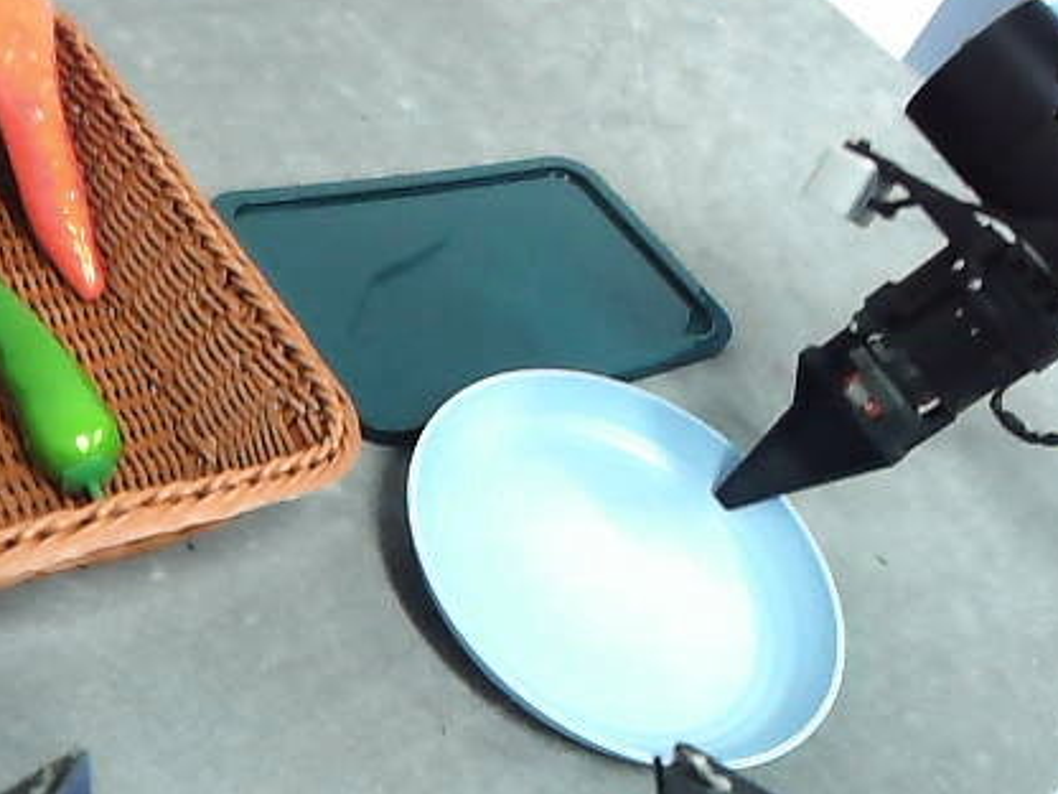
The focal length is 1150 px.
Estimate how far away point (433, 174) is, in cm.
64.4
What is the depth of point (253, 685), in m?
0.41
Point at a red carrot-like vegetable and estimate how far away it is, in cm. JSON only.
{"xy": [1, 6], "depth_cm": 46.8}
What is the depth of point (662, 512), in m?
0.54
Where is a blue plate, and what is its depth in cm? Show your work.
Pixel: (647, 617)
Edge pixels: (449, 400), (793, 743)
Size in the image = √((793 - 449)² + (743 - 400)²) = 486 px
True size ≈ 19.8 cm
Distance = focal length · true size / size in the image = 1150 · 19.8 / 486 = 46.9 cm
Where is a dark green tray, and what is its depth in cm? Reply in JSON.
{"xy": [448, 278], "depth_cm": 59.2}
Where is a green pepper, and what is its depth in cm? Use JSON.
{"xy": [69, 426], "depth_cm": 39.6}
